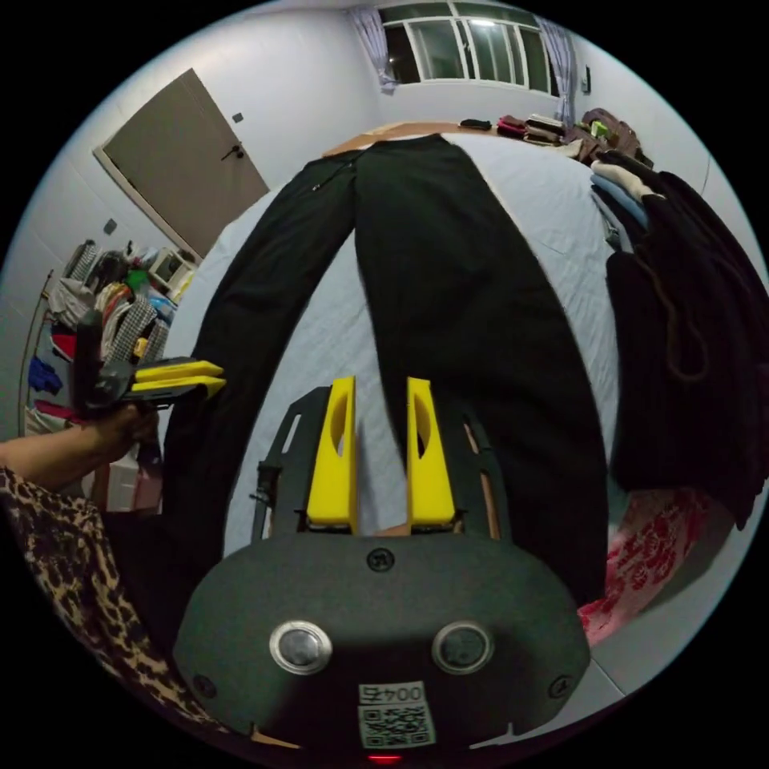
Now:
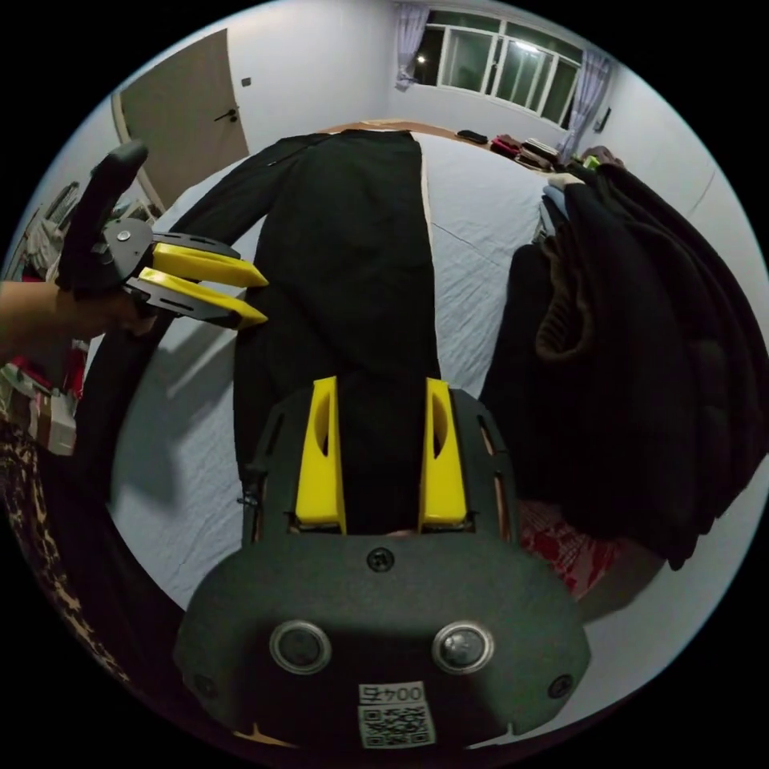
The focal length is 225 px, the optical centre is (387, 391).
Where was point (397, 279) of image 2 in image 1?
[531, 304]
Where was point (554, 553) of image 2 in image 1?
[665, 530]
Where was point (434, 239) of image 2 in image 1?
[536, 253]
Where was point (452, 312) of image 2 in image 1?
[579, 330]
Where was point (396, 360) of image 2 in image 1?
[557, 388]
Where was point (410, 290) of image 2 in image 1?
[545, 314]
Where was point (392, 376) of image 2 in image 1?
[558, 404]
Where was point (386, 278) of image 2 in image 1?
[521, 304]
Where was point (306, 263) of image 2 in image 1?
[433, 293]
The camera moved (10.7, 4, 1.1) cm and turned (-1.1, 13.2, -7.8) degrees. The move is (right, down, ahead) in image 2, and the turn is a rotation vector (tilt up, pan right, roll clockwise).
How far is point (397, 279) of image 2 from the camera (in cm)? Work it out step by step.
Match in image 1: (531, 304)
Lens distortion: too large to triangulate
Estimated depth ≈ 22.5 cm
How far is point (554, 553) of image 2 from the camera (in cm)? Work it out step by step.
Match in image 1: (665, 530)
Lens distortion: too large to triangulate
Estimated depth ≈ 15.7 cm
